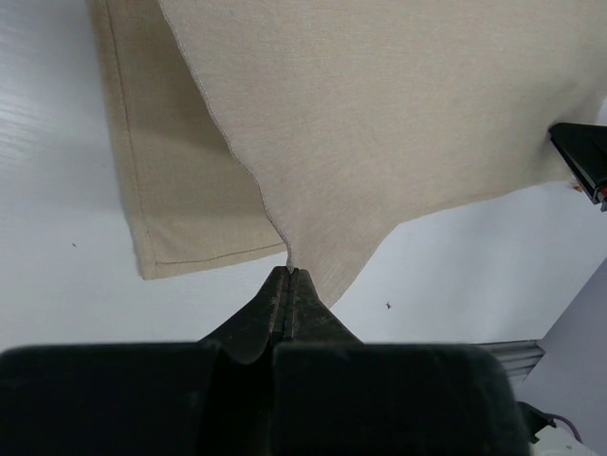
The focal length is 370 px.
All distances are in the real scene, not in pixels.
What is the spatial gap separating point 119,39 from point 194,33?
1.49 inches

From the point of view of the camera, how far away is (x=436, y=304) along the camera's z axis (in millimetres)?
472

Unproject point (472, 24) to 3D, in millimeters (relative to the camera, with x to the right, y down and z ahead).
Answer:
(125, -157, 276)

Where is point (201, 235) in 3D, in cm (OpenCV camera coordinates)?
(-7.4, 0.1, 26.1)

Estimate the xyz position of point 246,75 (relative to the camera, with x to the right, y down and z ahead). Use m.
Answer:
(-0.036, -0.094, 0.220)

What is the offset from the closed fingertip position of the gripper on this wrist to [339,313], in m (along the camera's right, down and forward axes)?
(0.040, 0.067, 0.234)

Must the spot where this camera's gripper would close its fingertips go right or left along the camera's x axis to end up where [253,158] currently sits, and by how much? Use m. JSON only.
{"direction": "left", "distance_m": 0.029}

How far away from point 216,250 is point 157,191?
0.063 meters

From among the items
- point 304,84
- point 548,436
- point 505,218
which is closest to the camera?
point 304,84

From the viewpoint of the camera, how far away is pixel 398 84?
27.2 cm

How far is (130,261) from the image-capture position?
0.246 m

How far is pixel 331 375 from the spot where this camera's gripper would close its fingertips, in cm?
11.7

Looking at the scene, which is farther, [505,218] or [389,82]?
[505,218]

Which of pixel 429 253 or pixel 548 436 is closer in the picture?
pixel 429 253

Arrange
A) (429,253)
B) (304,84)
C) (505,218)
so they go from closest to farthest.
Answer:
(304,84), (429,253), (505,218)

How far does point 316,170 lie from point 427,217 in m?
0.152

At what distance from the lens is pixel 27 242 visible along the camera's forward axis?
0.211 m

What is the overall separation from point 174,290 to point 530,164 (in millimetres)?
388

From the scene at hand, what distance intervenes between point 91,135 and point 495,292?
1.755ft

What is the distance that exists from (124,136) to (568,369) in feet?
2.993

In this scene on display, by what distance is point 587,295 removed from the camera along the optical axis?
29.12 inches

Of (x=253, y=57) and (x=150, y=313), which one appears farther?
(x=150, y=313)

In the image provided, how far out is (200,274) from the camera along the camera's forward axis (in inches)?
10.92

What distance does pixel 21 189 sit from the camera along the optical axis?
0.643ft

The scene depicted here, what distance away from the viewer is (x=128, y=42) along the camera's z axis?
18.5 centimetres

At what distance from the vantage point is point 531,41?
31.3 centimetres

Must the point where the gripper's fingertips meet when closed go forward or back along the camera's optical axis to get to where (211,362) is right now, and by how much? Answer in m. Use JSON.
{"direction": "back", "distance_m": 0.111}
